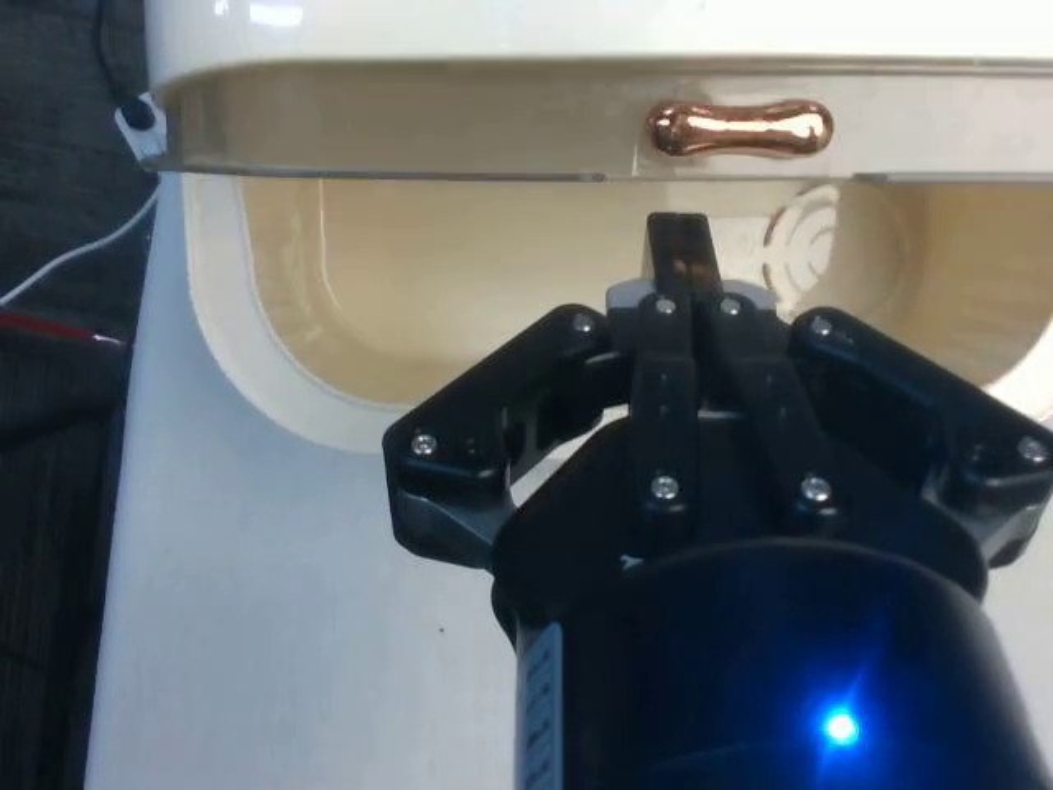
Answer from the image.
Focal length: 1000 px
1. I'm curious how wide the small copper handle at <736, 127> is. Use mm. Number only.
12
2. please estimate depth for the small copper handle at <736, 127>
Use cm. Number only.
25.3
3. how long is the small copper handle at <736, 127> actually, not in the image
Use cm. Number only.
4.7
